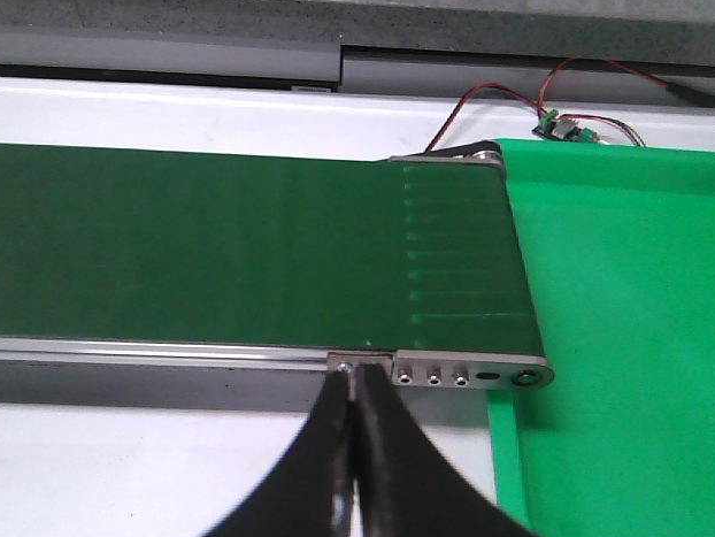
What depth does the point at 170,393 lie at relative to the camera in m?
0.340

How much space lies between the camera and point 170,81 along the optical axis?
54.7 cm

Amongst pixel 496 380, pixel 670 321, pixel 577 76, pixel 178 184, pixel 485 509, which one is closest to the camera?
pixel 485 509

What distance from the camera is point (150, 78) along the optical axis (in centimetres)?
54.4

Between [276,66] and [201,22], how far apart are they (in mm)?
79

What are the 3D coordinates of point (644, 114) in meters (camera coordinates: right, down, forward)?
(0.271, -0.146, 0.540)

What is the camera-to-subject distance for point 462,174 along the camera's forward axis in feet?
1.224

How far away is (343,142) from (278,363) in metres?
0.262

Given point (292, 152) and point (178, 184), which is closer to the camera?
point (178, 184)

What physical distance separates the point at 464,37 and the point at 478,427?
33.1cm

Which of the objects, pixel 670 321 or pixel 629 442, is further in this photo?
pixel 670 321

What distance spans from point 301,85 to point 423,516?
1.748 feet

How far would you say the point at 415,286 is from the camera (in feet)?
1.030

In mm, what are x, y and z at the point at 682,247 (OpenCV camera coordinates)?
(241, -16, 427)

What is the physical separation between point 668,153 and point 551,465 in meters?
0.278

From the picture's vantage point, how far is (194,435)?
327 mm

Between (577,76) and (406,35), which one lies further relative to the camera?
(577,76)

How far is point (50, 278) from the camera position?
0.306 meters

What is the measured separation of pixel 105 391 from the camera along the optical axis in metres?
0.338

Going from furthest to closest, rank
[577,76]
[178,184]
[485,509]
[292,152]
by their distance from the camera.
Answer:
[577,76], [292,152], [178,184], [485,509]

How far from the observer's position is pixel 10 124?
0.491 m

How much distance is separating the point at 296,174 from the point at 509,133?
0.781 feet

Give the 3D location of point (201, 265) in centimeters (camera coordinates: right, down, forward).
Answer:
(-8.7, -0.2, 31.7)
